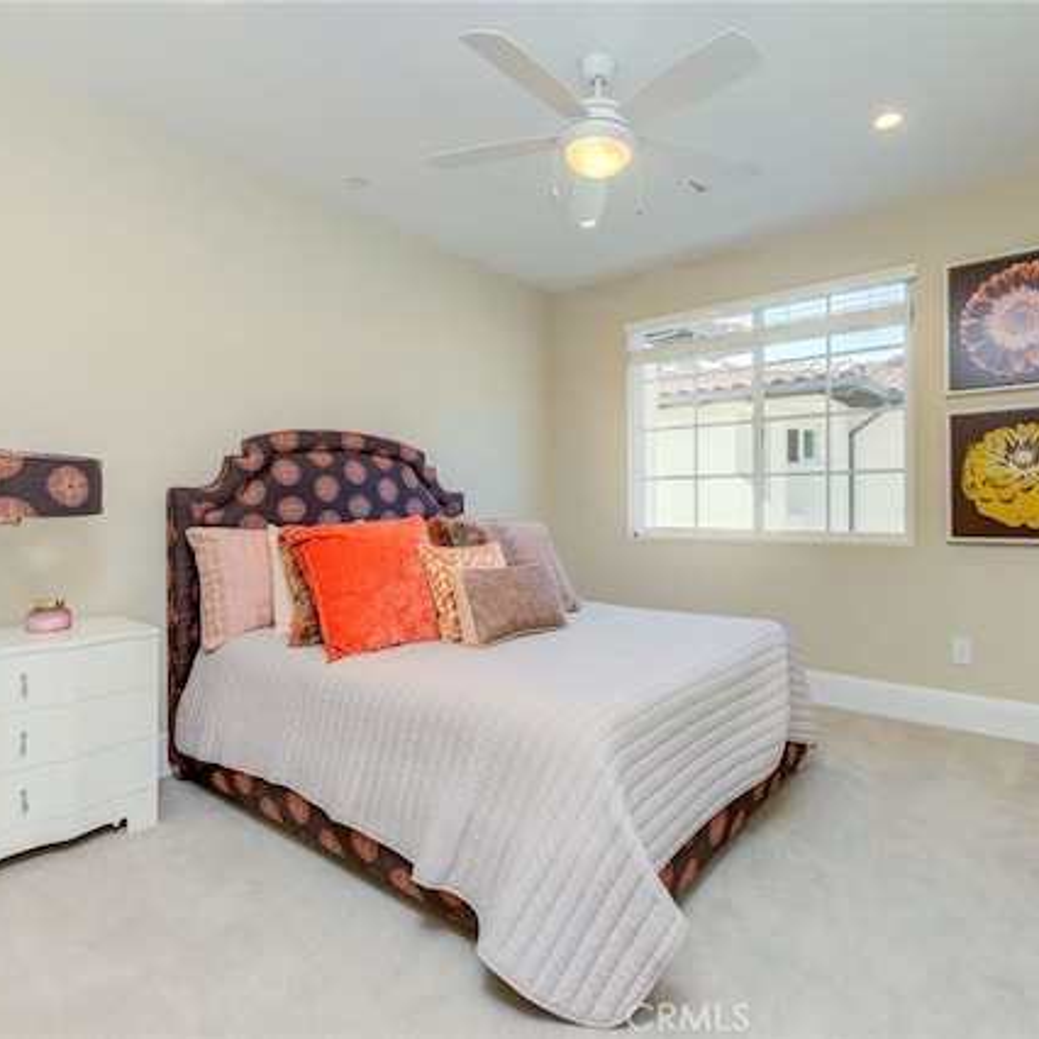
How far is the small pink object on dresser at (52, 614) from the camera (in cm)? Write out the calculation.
Opposite edges: (24, 616), (73, 616)
True size ≈ 16.3 cm
Apparent size = 73 − 24 = 49 px
Focal length ≈ 660 px
Distance from the camera = focal length × true size ÷ apparent size = 660 × 16.3 ÷ 49 = 219.6 cm
